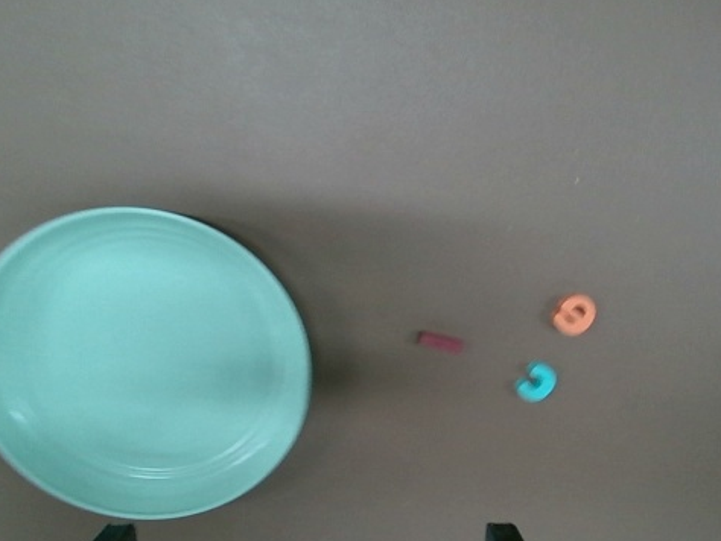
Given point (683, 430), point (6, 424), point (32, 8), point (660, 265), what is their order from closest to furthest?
point (32, 8) → point (6, 424) → point (660, 265) → point (683, 430)

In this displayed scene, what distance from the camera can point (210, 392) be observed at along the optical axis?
0.37 m

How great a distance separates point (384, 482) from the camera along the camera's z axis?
39.9cm

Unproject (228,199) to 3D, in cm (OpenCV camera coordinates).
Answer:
(-7.7, -4.1, 34.7)

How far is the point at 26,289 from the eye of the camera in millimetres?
336

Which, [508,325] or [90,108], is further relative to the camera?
[508,325]

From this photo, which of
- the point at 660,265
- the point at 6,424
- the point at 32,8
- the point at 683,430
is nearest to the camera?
the point at 32,8

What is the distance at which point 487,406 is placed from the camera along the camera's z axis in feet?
1.29

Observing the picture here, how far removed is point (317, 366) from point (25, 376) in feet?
0.58

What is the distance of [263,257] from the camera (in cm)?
35.7

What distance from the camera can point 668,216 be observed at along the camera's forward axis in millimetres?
377

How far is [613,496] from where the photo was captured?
0.42 metres

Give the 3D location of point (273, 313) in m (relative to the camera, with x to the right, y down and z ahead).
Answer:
(-0.052, 0.026, 0.352)

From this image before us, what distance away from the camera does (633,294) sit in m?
0.39

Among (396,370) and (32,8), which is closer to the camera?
(32,8)

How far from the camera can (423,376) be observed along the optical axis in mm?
384

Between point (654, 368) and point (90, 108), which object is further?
point (654, 368)

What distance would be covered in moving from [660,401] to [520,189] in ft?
0.61

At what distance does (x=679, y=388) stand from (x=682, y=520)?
11.1cm

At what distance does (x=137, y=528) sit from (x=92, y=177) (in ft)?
0.77

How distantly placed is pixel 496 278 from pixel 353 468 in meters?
0.16

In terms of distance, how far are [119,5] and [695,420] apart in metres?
0.45

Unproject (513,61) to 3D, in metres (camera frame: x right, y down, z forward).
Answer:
(0.087, -0.119, 0.347)
